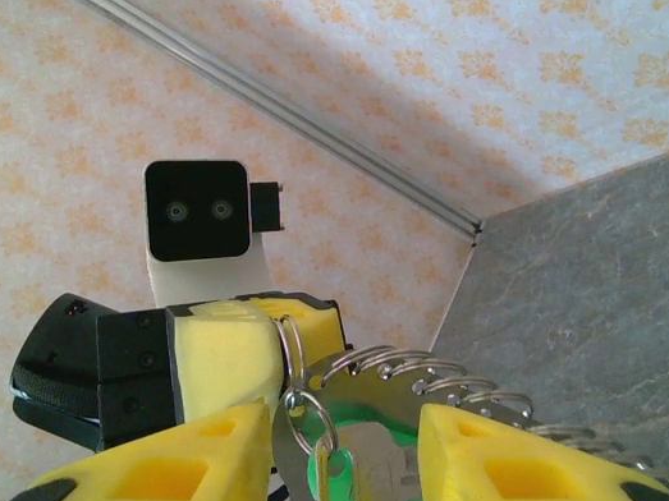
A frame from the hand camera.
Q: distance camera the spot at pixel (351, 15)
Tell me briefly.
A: It's about 603 mm away.
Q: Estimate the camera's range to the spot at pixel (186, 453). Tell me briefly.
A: About 72 mm from the camera.
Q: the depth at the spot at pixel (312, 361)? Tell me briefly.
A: I'd say 135 mm.
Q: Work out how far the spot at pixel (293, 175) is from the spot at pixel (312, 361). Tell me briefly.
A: approx 774 mm
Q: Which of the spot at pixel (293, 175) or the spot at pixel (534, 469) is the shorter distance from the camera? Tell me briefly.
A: The spot at pixel (534, 469) is closer to the camera.
